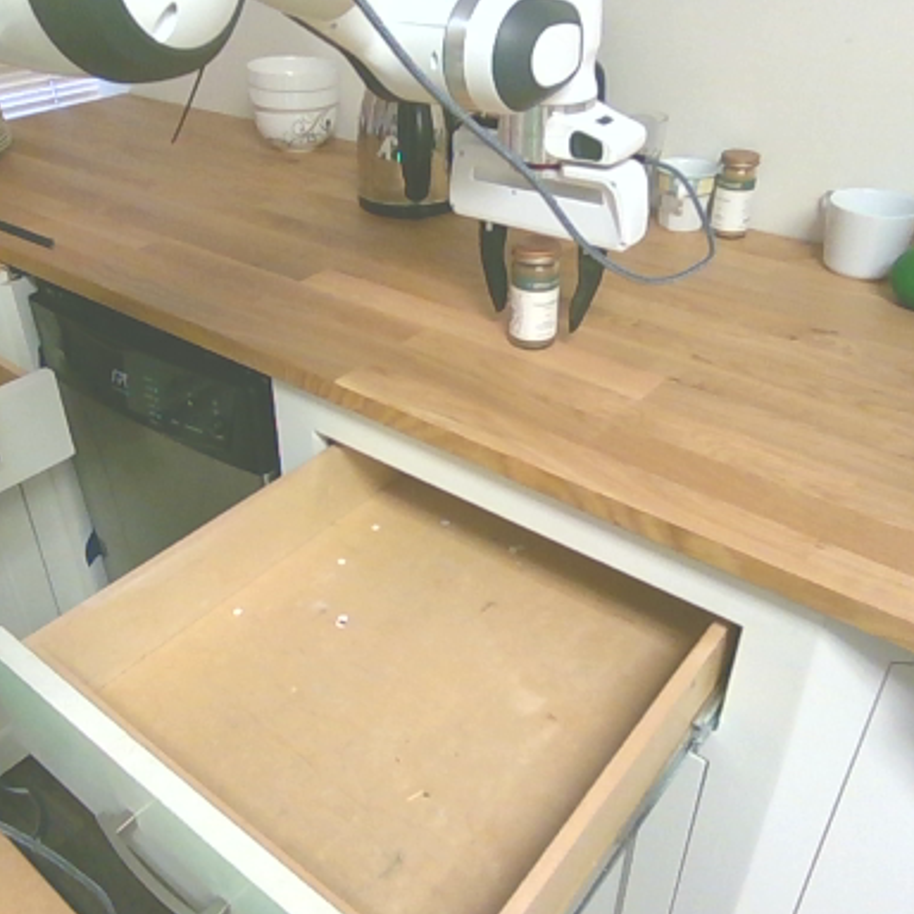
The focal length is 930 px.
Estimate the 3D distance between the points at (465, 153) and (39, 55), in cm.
52.7
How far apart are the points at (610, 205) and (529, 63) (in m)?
0.166
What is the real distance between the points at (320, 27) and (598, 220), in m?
0.296
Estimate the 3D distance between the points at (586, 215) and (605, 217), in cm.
1.9
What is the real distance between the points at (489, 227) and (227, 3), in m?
0.537
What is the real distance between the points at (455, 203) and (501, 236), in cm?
5.7
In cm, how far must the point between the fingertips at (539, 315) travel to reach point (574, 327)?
4.9
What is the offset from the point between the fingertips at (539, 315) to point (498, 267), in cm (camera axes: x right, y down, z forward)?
-4.2, -4.7, -0.8
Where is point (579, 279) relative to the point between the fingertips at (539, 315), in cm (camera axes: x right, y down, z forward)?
2.9, -2.6, -6.3
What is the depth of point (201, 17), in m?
0.394
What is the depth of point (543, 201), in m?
0.854
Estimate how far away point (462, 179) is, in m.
0.902
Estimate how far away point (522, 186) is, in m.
0.862
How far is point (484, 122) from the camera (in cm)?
87.3
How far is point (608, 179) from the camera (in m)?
0.795
